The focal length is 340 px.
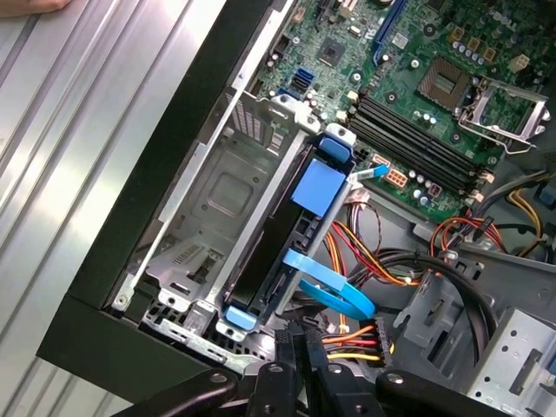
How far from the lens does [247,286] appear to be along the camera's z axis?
0.19 meters

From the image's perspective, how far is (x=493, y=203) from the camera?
332 mm

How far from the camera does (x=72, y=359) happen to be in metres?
0.17

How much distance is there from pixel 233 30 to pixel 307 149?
7.0cm

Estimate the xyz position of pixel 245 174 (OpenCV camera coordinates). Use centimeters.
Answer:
(-3.2, -3.8, 33.9)

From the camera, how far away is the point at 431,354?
345 mm

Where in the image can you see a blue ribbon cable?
(351, 301)

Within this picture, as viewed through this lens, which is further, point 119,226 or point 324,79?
point 324,79

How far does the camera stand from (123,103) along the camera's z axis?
1.096ft

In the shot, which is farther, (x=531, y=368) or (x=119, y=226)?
(x=531, y=368)

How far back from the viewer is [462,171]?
331mm

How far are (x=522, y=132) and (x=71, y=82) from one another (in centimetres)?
43.1

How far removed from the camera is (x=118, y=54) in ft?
1.09

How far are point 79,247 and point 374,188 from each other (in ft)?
0.98

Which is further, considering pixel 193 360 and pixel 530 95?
pixel 530 95

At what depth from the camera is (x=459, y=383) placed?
0.24m

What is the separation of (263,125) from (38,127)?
0.24 metres

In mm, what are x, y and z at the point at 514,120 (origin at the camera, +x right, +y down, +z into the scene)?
(235, -92, 338)
